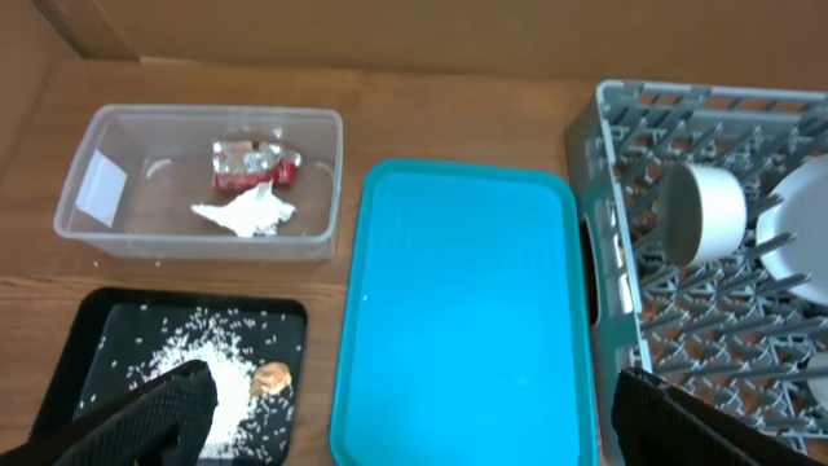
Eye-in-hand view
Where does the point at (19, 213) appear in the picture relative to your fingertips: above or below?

Above.

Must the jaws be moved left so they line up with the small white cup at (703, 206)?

No.

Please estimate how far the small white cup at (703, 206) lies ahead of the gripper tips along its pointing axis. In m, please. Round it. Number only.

0.31

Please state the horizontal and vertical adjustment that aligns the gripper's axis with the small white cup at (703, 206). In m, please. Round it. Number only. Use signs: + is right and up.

(0.28, -0.08)

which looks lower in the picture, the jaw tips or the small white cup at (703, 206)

The jaw tips.

